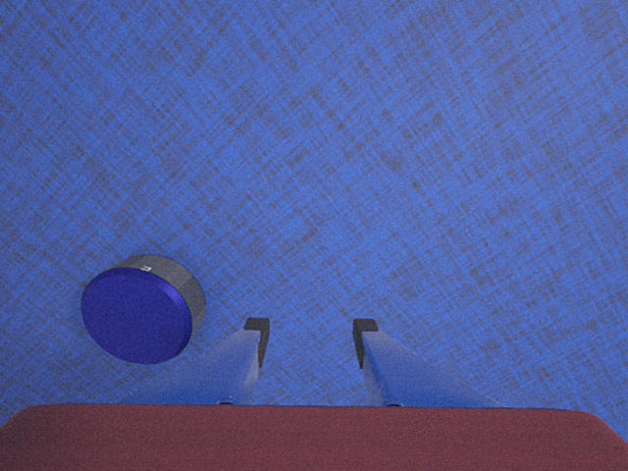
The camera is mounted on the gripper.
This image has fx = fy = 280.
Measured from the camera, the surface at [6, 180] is 21.5 cm away.
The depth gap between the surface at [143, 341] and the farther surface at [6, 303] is 3.5 cm.
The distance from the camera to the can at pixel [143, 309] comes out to 20.5 cm.
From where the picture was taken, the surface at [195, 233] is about 22.3 cm away.
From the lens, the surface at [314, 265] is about 22.8 cm away.
